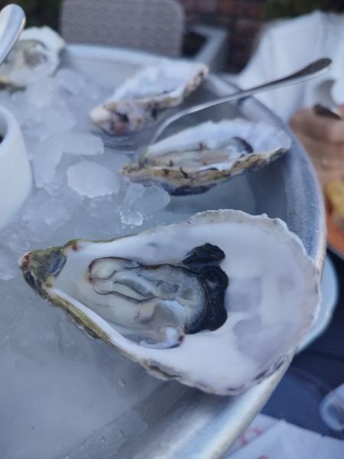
1. Is the open oyster shell at (x=189, y=295)'s width under 3 cm?
Options: Yes | No
No
2. How long is the open oyster shell at (x=189, y=295) please?
Options: 24.3 cm | 15.1 cm | 9.4 cm | 5.9 cm
9.4 cm
3. Let me know the depth of the open oyster shell at (x=189, y=295).
Options: 13.0 cm | 22.5 cm
22.5 cm
